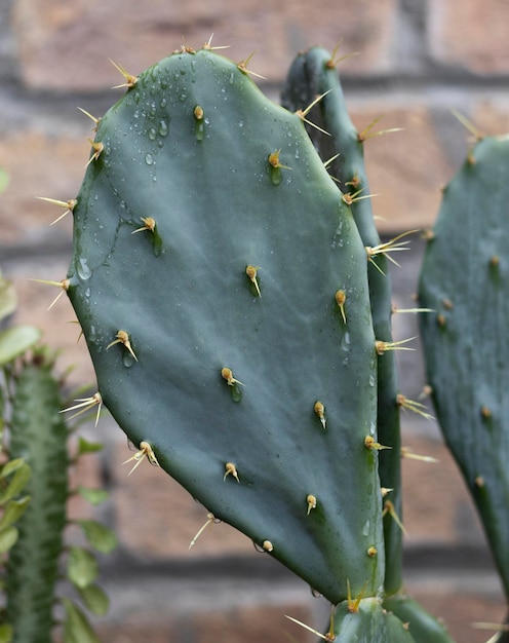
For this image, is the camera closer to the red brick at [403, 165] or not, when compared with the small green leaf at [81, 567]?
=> nope
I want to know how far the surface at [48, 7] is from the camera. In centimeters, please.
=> 65 cm
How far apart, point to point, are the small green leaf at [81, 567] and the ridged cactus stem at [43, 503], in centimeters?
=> 4 cm
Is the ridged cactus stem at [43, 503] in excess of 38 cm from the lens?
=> yep
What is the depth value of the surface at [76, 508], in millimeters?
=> 681 mm
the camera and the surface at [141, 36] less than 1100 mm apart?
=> yep
